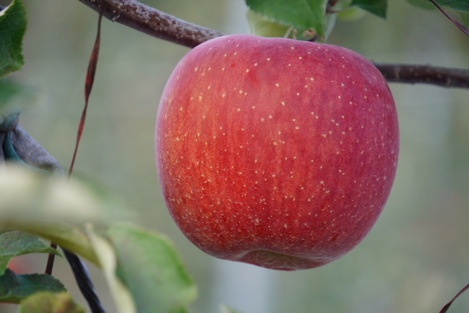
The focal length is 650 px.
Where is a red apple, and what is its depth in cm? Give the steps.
Pixel: (275, 149)
Edge pixels: (157, 120), (393, 179)
Size in pixels = √((393 - 157)² + (179 - 120)²) = 243 px
True size ≈ 8.5 cm
Distance from the camera = focal length × true size / size in pixels = 650 × 8.5 / 243 = 22.7 cm
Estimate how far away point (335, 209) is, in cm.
22.7
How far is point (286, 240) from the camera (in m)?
0.230
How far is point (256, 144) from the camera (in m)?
0.219
